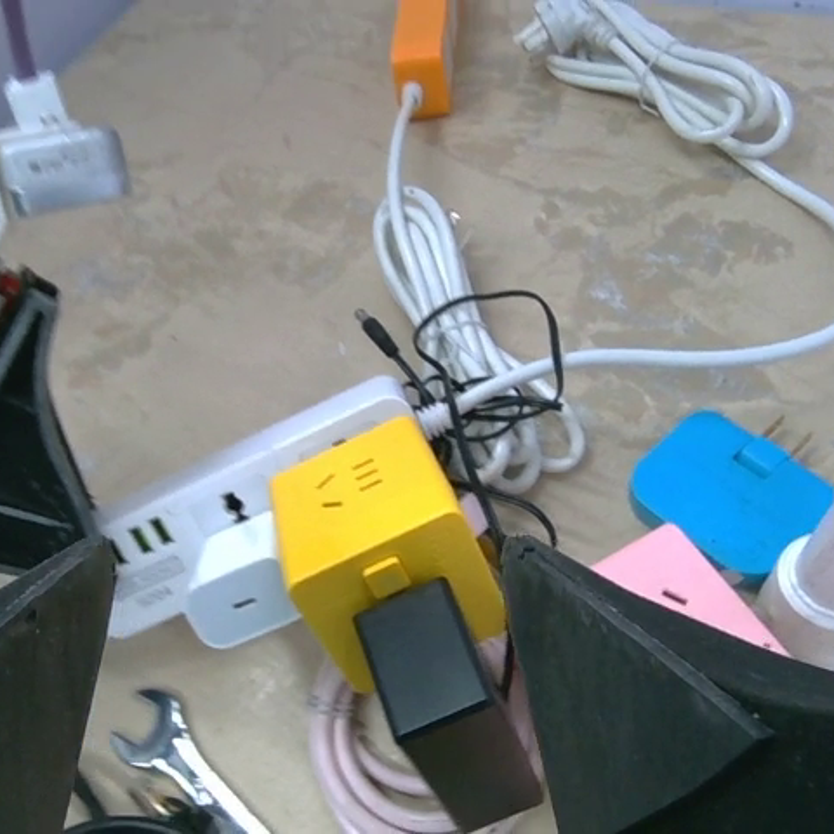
The pink socket block @ [659, 565] sits on which side of the fingers, left or right?

right

Teleop check — nudging the hand 30 millimetres forward, would it still be short of the pink socket block @ [659, 565]? (yes/no)

yes

